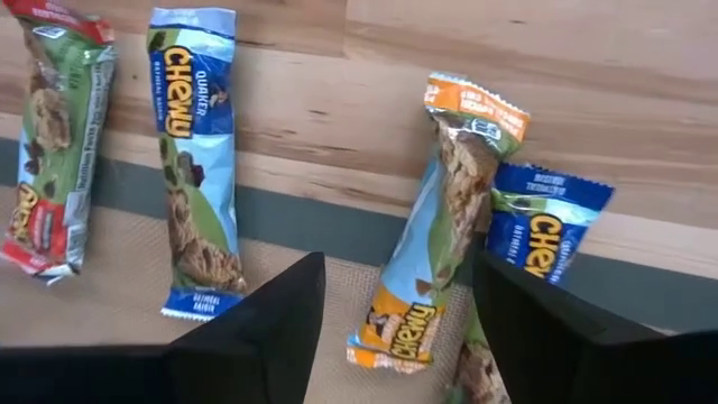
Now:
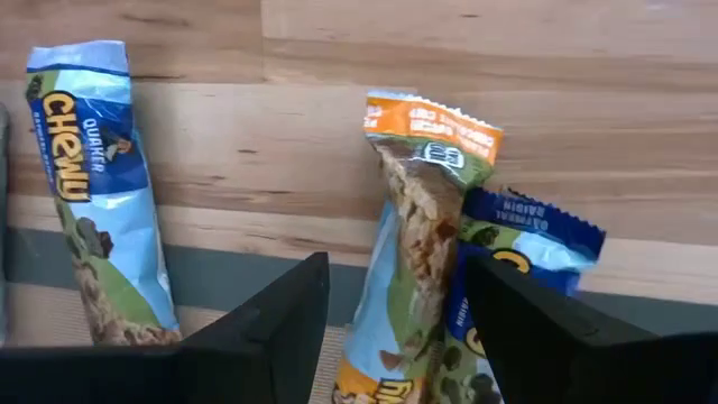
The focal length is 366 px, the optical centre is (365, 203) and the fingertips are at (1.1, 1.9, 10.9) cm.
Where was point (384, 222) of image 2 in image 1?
[428, 179]
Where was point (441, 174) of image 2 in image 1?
[482, 142]
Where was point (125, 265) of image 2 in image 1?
[211, 195]
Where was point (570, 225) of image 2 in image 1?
[584, 187]
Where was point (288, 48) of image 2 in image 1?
[366, 31]
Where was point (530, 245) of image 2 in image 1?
[554, 208]
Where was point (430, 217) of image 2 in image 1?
[471, 174]
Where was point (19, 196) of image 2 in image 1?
[113, 132]
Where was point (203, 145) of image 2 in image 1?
[281, 103]
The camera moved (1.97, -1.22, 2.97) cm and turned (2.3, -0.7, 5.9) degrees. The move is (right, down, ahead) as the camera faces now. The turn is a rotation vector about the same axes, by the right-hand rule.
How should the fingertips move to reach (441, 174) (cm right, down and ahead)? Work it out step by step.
Match in image 1: (482, 142)
Lens distortion: small
Corrected for the turn = (482, 142) rotated by (-2.3, 0.7, -5.9) degrees = (480, 145)
Shift in x = 480 - 441 = 39 px
Pixels from centre = 480 - 365 = 115 px
Depth = (focal length * move right - pixels from centre * move ahead) / shift = (366 * 1.97 - 115 * 2.97) / 39 = (721.02 - 341.55) / 39 = 379.47 / 39 = 9.7 cm
Right of the camera = (x - centre x) * depth / focal length = (441 - 365) * 9.7 / 366 = 2.0 cm
Down from the camera = (y - centre y) * depth / focal length = (174 - 203) * 9.7 / 366 = -0.8 cm
From the fingertips = (right, down, depth) - fingertips = (2.0, -0.8, 9.7) - (1.1, 1.9, 10.9) = (0.9, -2.7, -1.2) cm
Is that point where the fingertips would close? no
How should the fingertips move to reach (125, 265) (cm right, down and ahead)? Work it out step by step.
Match in image 1: (211, 195)
Lens distortion: small
Corrected for the turn = (211, 195) rotated by (-2.3, 0.7, -5.9) degrees = (217, 225)
Shift in x = 217 - 125 = 92 px
Pixels from centre = 217 - 365 = -148 px
Depth = (focal length * move right - pixels from centre * move ahead) / shift = (366 * 1.97 - (-148) * 2.97) / 92 = (721.02 - (-439.56)) / 92 = 1160.58 / 92 = 12.6 cm
Right of the camera ~ -8.4 cm
Down from the camera ~ 2.2 cm
From the fingertips = (right, down, depth) - fingertips = (-8.4, 2.2, 12.6) - (1.1, 1.9, 10.9) = (-9.5, 0.3, 1.7) cm
Is that point where the fingertips would close? no
